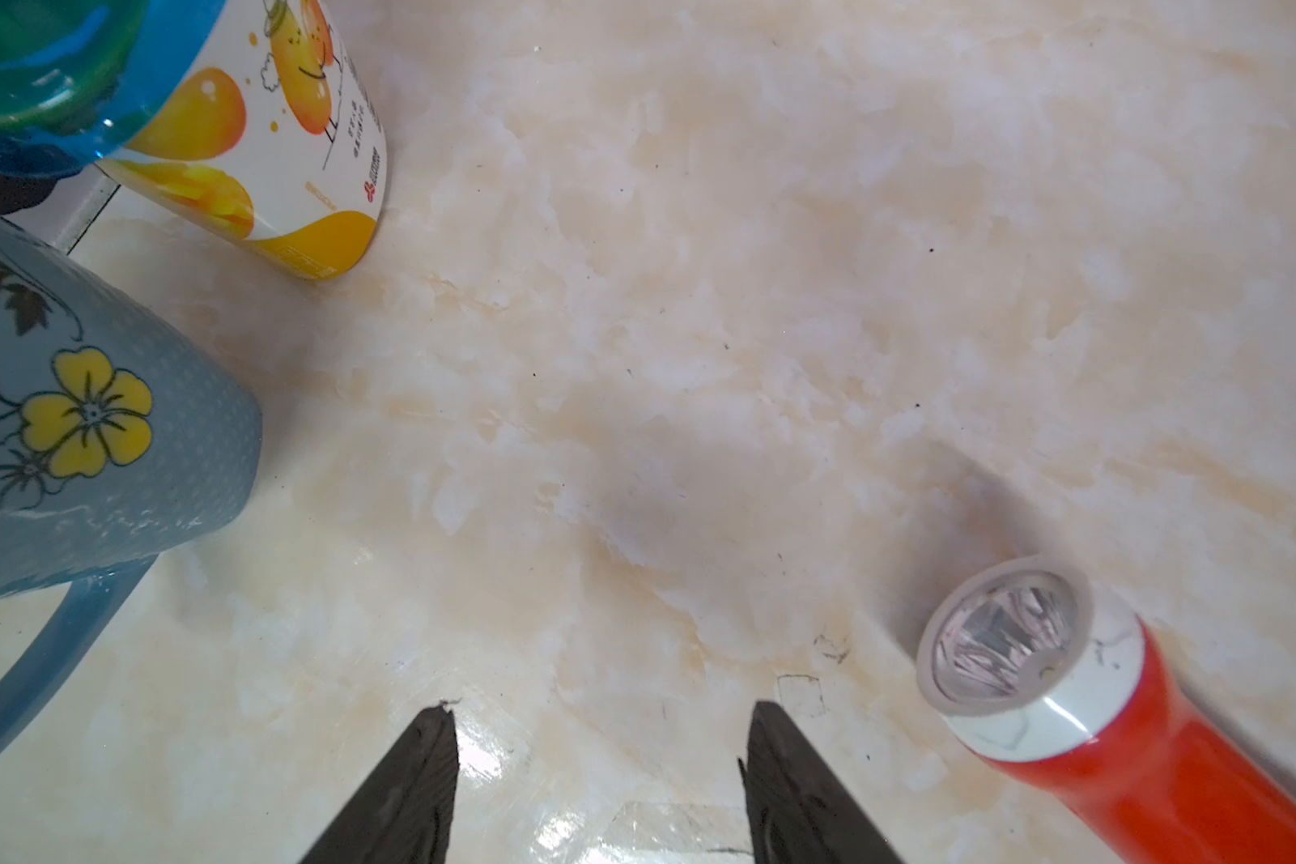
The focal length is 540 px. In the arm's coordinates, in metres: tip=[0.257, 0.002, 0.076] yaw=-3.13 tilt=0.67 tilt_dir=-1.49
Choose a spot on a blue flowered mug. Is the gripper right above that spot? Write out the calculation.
Blue flowered mug: at (31, 441)
Where the gripper would land: (603, 665)
Offset right in the picture ≈ -0.099 m
Offset up in the picture ≈ 0.049 m
Picture right, in the arm's axes = (cos(yaw), sin(yaw)) = (cos(-3.13), sin(-3.13)) = (-1.000, -0.012)
Picture up, in the arm's axes = (-sin(yaw), cos(yaw)) = (0.012, -1.000)
Move = offset right × picture right + offset up × picture up = -0.099 × (-1.000, -0.012) + 0.049 × (0.012, -1.000) = (0.100, -0.048) m
New position = tip + move = (0.257, 0.002) + (0.100, -0.048) = (0.357, -0.046) m
Distance to move = √(0.100² + (-0.048)²) = 0.111 m
Lined up (within 0.02 m)? 0.111 ≥ 0.02, so no
